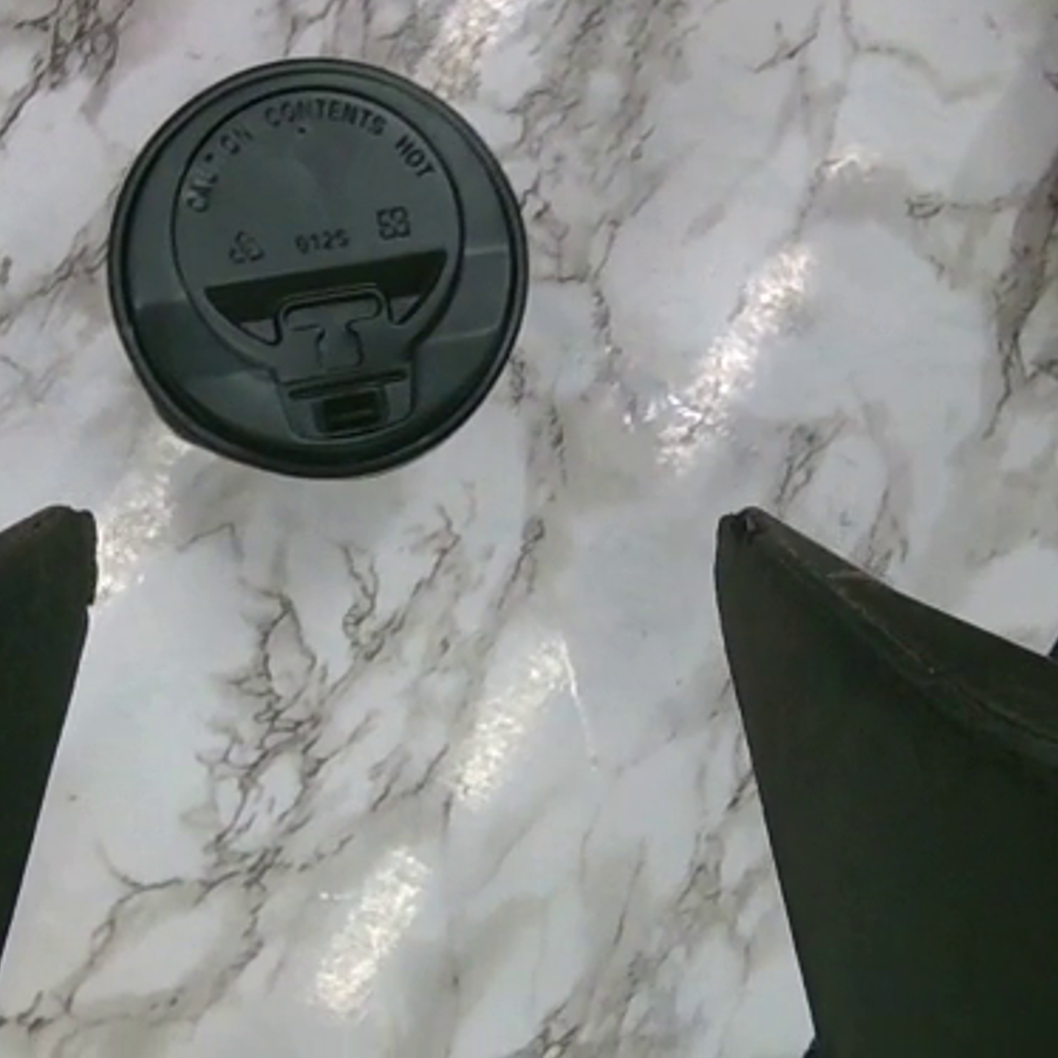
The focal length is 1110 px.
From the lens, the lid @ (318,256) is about 229 millimetres away.
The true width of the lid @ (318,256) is 85 millimetres.
